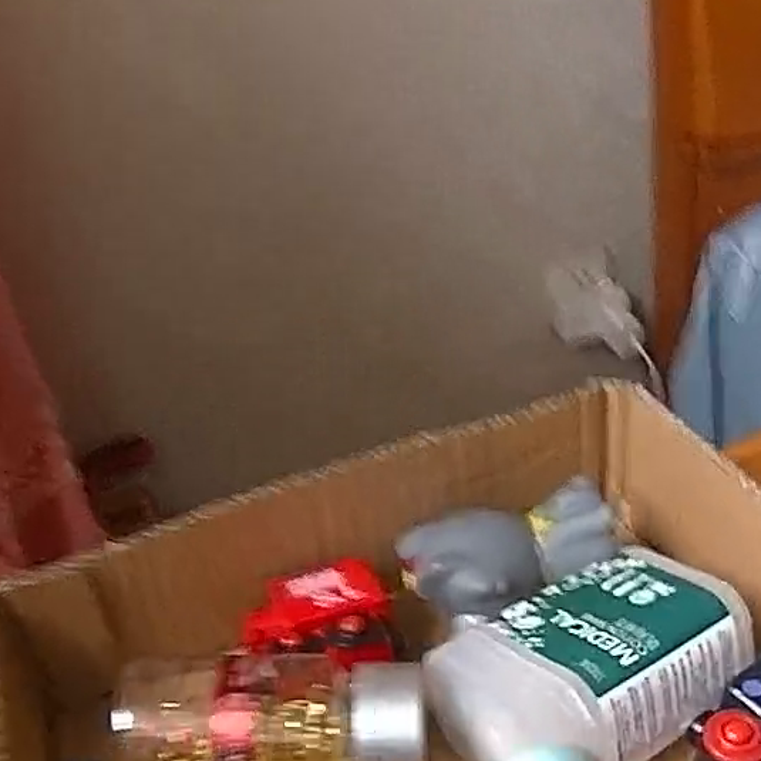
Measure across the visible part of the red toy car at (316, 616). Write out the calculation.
Real size ≈ 5.3 cm
Opposite edges: (242, 628), (390, 606)
Size in pixels = √((390 − 242)² + (628 − 606)²) = 150 px
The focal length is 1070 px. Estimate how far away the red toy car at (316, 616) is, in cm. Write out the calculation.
Depth = focal length × real size / size in pixels = 1070 × 5.3 / 150 = 37.8 cm
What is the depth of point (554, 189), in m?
1.172
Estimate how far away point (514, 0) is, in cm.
103.2
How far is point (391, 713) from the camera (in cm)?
30.9
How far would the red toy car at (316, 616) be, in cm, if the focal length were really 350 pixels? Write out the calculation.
Depth = focal length × real size / size in pixels = 350 × 5.3 / 150 = 12.4 cm
